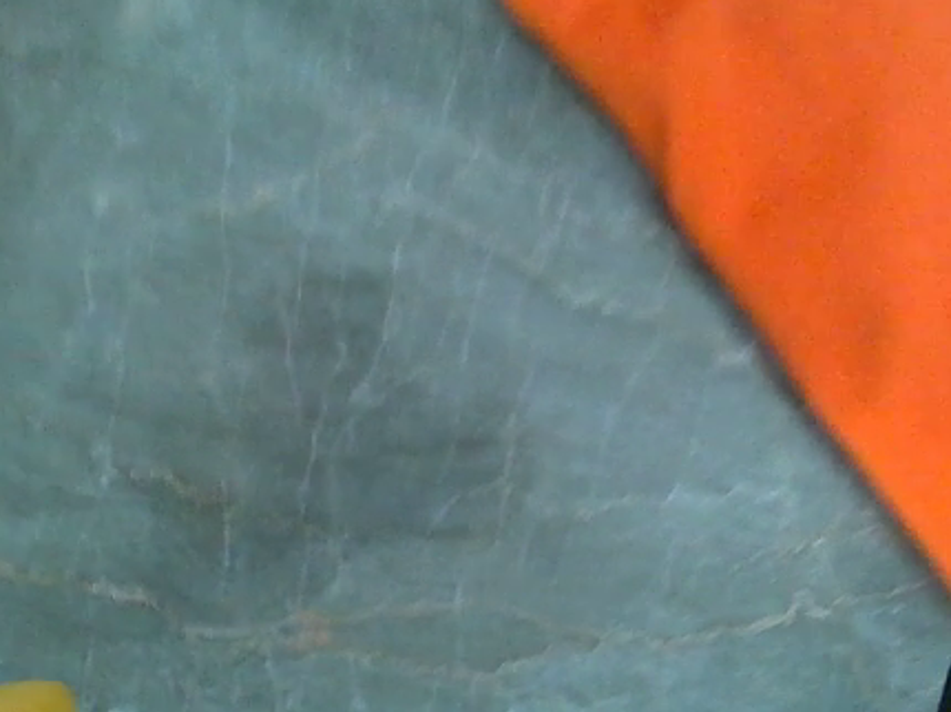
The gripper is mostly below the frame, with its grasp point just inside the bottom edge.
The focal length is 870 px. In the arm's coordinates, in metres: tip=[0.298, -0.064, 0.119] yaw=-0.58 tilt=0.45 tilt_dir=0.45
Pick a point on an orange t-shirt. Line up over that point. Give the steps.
Orange t-shirt: pixel (905, 80)
Where the gripper would land: (393, 503)
Gap right in the image ~ 0.133 m
Gap up in the image ~ 0.100 m
Image right, in the arm's axes = (cos(yaw), sin(yaw)) = (cos(-0.58), sin(-0.58)) = (0.836, -0.548)
Image up, in the arm's axes = (-sin(yaw), cos(yaw)) = (0.548, 0.836)
Move = gap right * image right + gap up * image up = 0.133 * (0.836, -0.548) + 0.100 * (0.548, 0.836) = (0.166, 0.011) m
New position = tip + move = (0.298, -0.064) + (0.166, 0.011) = (0.464, -0.053) m
Length of the move = sqrt(0.166**2 + 0.011**2) = 0.166 m
Lined up before the move (within 0.02 m)? 0.166 >= 0.02, so no
